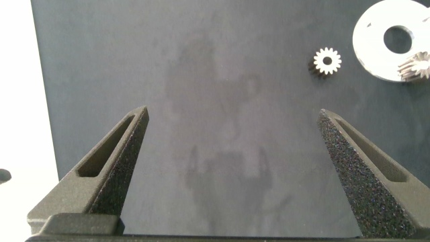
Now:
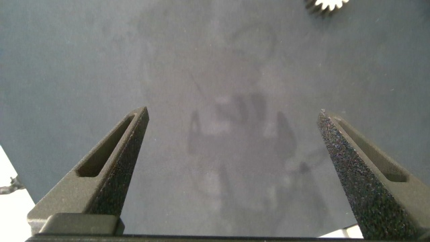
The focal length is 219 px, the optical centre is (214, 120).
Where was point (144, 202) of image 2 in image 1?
[155, 191]
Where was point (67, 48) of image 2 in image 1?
[131, 58]
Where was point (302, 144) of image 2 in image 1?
[293, 166]
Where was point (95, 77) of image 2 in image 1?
[146, 83]
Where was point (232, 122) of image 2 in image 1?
[242, 138]
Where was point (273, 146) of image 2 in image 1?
[270, 164]
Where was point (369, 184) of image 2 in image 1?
on the gripper
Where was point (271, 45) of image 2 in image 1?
[281, 89]
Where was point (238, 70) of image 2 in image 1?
[254, 101]
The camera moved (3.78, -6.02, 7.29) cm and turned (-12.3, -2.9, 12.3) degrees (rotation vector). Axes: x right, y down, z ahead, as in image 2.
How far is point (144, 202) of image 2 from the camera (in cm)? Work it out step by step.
Match in image 1: (155, 191)
Lens distortion: small
Without the rotation = (155, 191) rotated by (12.3, 2.9, -12.3) degrees = (180, 151)
Parallax in y = 151 - 202 = -51 px
Pixels from centre = 151 - 120 = 31 px
Depth = (focal length * move down - pixels from centre * move ahead) / parallax = (219 * (-6.02) - 31 * 7.29) / (-51) = (-1318.38 - 225.99) / (-51) = -1544.37 / (-51) = 30.3 cm
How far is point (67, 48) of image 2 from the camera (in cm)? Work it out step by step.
Match in image 1: (131, 58)
Lens distortion: small
Without the rotation = (131, 58) rotated by (12.3, 2.9, -12.3) degrees = (120, 25)
Parallax in x = 120 - 67 = 53 px
Pixels from centre = 120 - 214 = -94 px
Depth = (focal length * move right - pixels from centre * move ahead) / parallax = (219 * 3.78 - (-94) * 7.29) / 53 = (827.82 - (-685.26)) / 53 = 1513.08 / 53 = 28.5 cm
